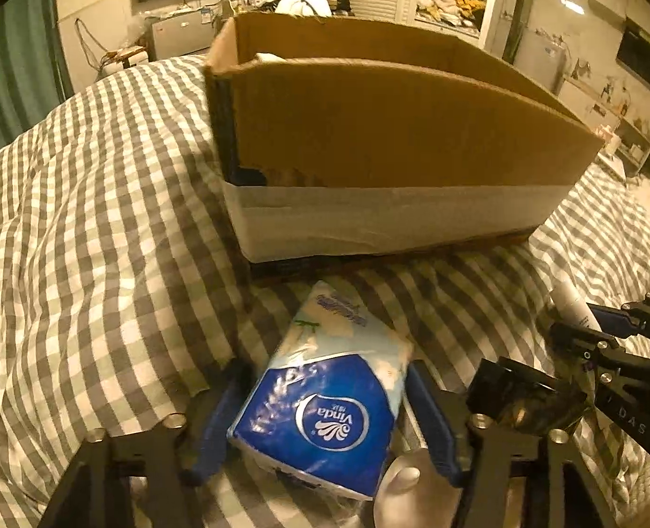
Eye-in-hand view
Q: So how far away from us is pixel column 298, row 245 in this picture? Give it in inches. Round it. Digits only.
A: 5
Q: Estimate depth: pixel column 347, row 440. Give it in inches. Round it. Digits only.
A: 3
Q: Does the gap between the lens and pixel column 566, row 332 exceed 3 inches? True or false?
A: true
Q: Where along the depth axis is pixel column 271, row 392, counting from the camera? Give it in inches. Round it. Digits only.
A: 3
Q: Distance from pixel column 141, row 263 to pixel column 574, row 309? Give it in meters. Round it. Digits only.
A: 0.26
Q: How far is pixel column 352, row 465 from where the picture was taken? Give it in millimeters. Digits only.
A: 74
